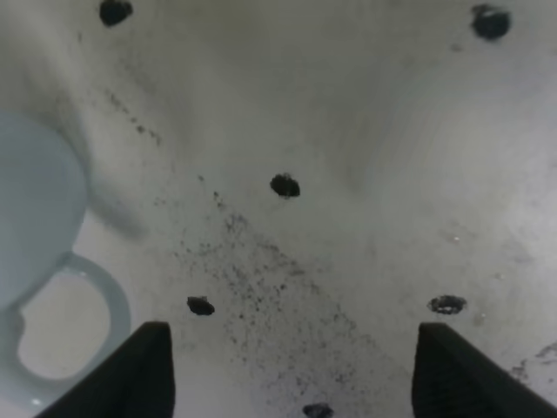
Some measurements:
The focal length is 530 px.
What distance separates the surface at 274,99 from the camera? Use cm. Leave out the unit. 16.5
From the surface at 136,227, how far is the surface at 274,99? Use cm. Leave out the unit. 7.3
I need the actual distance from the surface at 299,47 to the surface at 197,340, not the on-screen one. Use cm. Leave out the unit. 11.9
